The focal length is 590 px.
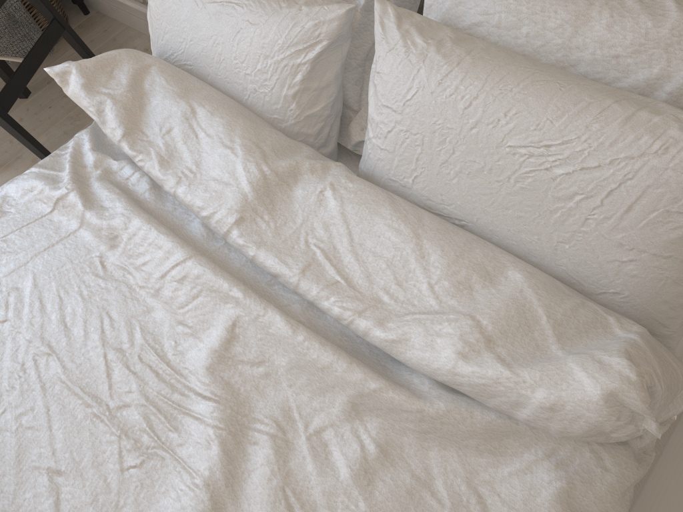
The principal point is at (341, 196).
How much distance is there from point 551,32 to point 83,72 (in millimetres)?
808

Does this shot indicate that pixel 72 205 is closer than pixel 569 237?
No

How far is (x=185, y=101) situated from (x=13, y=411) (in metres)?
0.55

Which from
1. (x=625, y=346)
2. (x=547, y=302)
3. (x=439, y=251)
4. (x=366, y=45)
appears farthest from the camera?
(x=366, y=45)

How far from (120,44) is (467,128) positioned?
186 cm

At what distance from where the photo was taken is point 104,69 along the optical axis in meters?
1.09

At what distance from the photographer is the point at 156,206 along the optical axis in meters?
1.03

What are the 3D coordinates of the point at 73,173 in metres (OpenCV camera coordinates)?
(-0.49, -0.04, 1.07)

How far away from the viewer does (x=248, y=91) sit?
1.03 metres

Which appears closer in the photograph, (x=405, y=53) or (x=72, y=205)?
(x=405, y=53)

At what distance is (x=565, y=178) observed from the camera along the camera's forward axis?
687 millimetres

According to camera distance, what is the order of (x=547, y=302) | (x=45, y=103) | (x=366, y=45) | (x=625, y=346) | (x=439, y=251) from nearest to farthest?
(x=625, y=346) < (x=547, y=302) < (x=439, y=251) < (x=366, y=45) < (x=45, y=103)

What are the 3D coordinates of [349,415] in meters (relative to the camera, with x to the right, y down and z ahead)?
(0.01, 0.27, 0.73)

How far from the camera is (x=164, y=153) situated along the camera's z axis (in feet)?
3.33

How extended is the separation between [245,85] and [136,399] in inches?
21.2

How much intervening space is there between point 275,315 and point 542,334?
1.12 ft

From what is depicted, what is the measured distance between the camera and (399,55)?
810 mm

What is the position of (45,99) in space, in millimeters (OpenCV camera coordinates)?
(-1068, -351, 2125)

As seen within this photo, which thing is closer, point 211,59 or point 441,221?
point 441,221

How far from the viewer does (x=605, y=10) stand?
0.73 metres

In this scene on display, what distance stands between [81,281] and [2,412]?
0.22 meters

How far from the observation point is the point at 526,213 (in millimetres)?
736

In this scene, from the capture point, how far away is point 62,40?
2342mm
